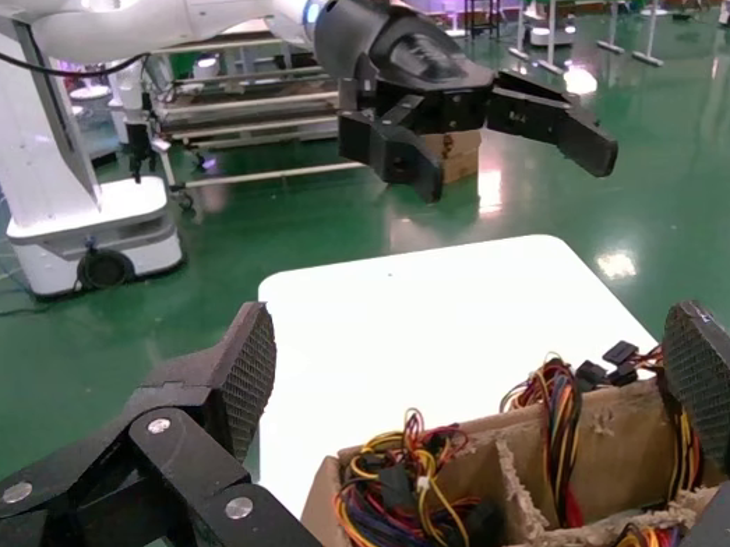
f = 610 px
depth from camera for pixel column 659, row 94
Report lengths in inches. about 157.8 in
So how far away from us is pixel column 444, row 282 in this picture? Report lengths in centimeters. about 103.5 cm
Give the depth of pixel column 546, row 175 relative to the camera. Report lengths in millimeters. about 3001 mm
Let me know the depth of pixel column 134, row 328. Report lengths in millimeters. about 2146 mm
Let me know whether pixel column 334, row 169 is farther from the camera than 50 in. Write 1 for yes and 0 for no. 1
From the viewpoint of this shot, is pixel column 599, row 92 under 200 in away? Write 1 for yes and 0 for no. 1
